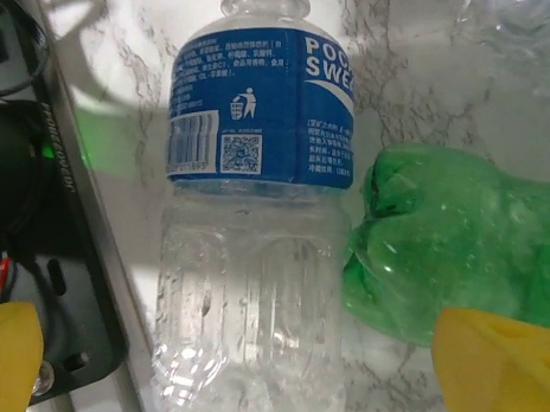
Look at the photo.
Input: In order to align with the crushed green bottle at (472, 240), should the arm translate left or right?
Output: Right.
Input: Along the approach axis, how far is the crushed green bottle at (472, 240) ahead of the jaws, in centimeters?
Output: 3.6cm.
